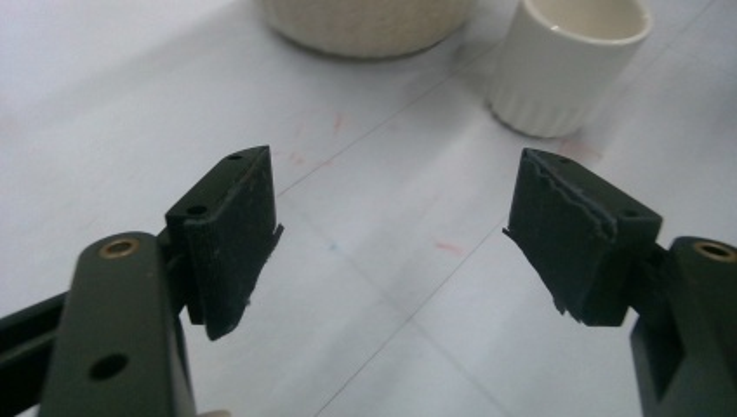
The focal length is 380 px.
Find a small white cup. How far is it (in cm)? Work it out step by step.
Location: (574, 39)
Opposite edges: (507, 36), (613, 80)
Size in pixels = √((613 - 507)² + (80 - 36)²) = 115 px
Real size ≈ 5.7 cm
Depth = focal length · real size / size in pixels = 380 · 5.7 / 115 = 18.8 cm
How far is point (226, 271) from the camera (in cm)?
8.0
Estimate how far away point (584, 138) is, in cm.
23.0
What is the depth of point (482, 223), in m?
0.194
